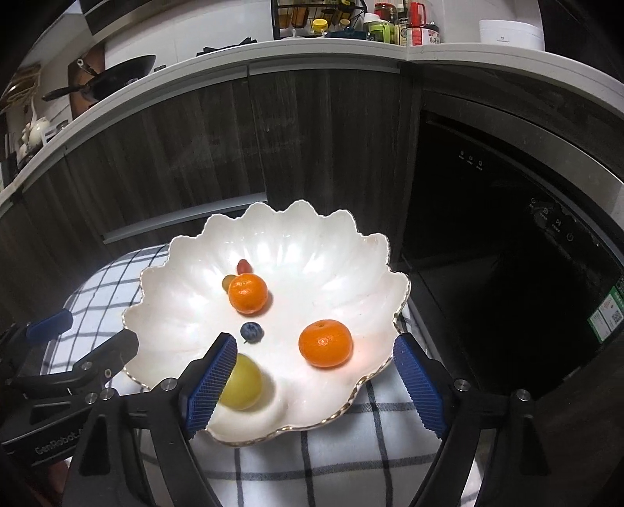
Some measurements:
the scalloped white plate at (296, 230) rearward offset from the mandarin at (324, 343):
121 mm.
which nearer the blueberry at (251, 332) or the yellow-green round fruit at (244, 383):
The yellow-green round fruit.
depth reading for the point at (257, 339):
239 mm.
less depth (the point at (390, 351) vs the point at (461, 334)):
The point at (390, 351).
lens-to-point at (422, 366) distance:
83 mm.
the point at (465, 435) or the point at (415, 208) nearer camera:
The point at (465, 435).
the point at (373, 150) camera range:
570 mm.
